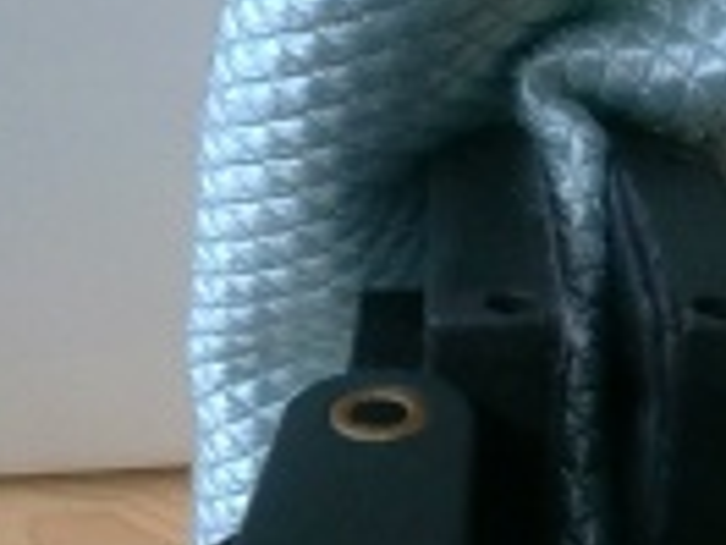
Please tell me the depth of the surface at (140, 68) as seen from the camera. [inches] ~7.0in
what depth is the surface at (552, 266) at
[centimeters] ~8.2cm
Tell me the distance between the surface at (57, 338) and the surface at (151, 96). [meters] ~0.078m
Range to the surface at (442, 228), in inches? ~3.5in
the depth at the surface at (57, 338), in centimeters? ~24.4cm
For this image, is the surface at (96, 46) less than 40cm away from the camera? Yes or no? yes
